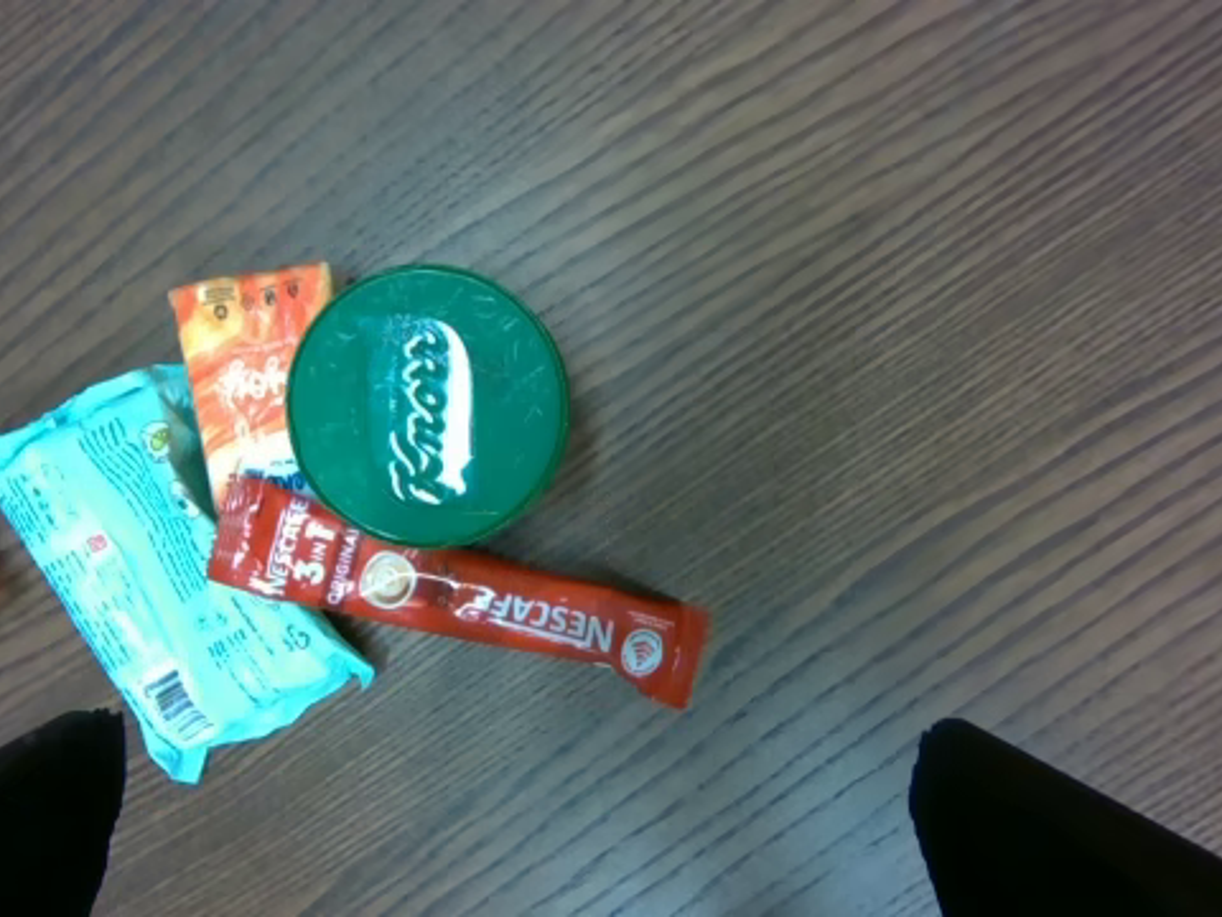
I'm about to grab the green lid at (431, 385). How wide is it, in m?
0.065 m.
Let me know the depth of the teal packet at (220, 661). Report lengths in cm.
26.0 cm.
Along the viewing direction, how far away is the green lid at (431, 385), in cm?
19.0 cm.
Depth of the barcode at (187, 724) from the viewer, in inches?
10.4 in.
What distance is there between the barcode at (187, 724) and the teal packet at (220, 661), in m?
0.026 m.
